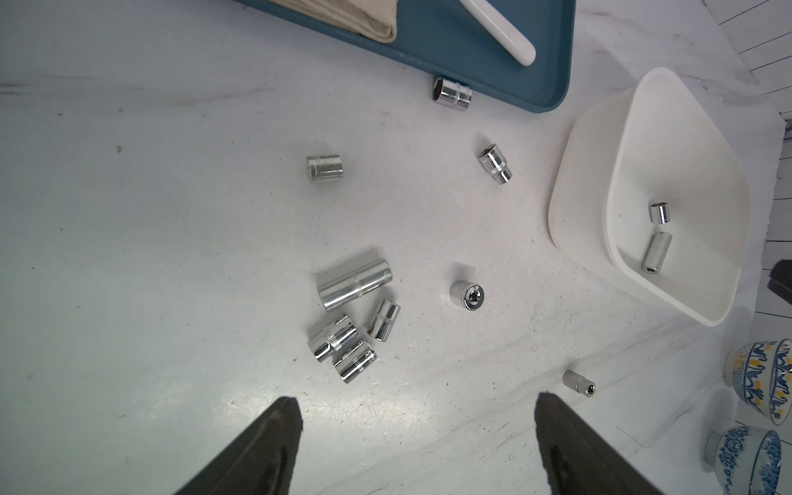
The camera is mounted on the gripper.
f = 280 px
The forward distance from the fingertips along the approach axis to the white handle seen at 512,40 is 8.0 in.
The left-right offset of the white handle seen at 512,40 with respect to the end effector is 3.3 in to the right.
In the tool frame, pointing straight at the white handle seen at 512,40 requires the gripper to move up.
